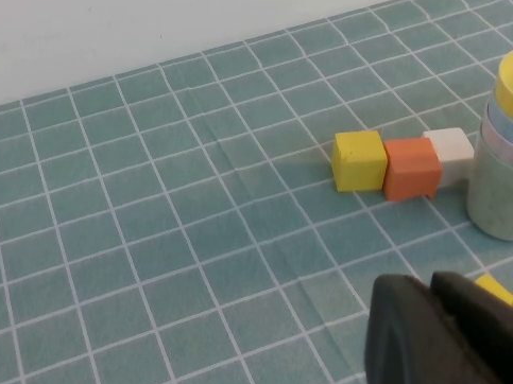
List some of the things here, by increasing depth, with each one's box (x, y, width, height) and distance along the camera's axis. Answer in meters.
orange block: [383, 138, 59, 64]; 0.502 m
yellow block: [332, 130, 56, 62]; 0.512 m
white block: [423, 127, 51, 60]; 0.519 m

